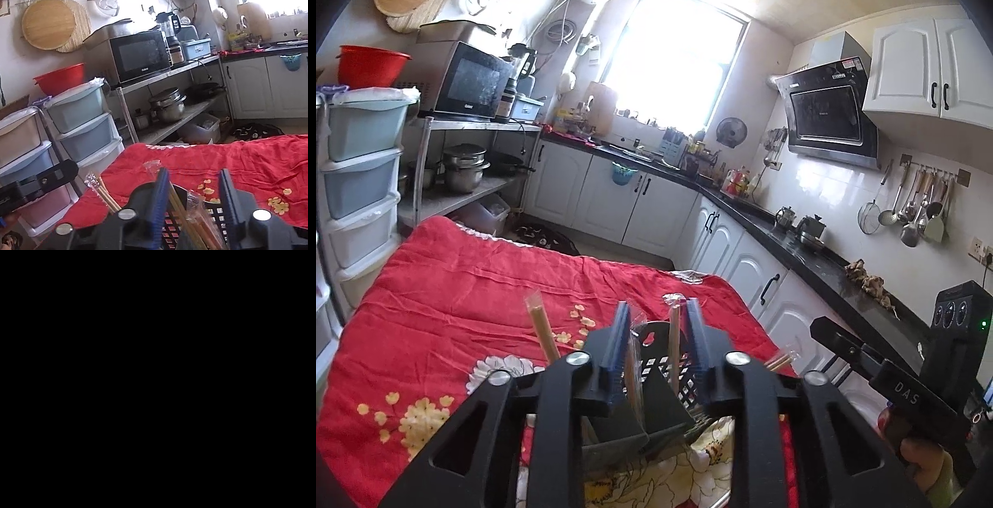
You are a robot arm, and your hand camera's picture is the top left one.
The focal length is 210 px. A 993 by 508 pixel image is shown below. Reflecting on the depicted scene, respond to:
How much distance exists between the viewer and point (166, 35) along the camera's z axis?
1.405 m

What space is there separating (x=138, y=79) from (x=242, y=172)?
34.36 inches

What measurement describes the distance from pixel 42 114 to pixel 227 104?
5.282 ft

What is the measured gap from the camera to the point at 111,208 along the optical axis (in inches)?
8.86

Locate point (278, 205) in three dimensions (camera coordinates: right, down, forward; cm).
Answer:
(21.2, 14.5, 29.9)

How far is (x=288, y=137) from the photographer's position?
0.491 m

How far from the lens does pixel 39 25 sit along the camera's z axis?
103.0cm

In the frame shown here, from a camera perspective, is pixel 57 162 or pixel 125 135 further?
pixel 125 135

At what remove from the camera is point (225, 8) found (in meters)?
2.016

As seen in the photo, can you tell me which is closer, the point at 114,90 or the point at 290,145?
the point at 290,145

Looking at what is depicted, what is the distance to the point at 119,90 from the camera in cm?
106.1

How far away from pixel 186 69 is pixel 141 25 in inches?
23.41

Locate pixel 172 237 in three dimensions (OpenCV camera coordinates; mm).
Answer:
(20, 161, 269)

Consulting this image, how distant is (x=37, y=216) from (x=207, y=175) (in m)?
0.824

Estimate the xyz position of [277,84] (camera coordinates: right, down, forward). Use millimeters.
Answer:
(1033, -348, 1541)

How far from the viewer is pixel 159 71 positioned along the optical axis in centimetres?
130.0

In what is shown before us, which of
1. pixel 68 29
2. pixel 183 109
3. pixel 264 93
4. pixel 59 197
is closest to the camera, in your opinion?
pixel 59 197

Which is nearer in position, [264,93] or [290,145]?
[290,145]

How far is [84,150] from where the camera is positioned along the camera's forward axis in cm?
99.8

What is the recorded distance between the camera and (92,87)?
97.4 centimetres

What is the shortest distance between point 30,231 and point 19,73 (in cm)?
83.2

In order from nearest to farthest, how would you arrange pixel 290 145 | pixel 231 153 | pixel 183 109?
pixel 290 145
pixel 231 153
pixel 183 109

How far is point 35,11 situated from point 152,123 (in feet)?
3.679
